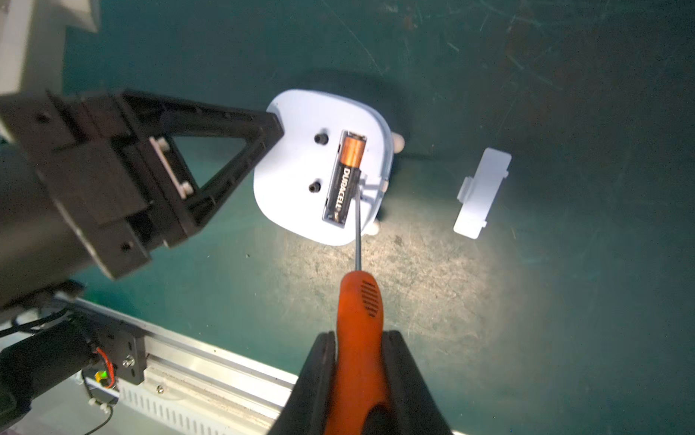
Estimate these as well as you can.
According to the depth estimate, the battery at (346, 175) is 0.16 m from the camera.
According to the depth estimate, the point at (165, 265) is 0.28 m from the camera.
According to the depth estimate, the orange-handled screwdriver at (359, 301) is 0.09 m from the camera.
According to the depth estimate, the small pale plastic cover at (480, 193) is 0.17 m from the camera.
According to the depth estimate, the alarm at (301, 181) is 0.17 m from the camera.
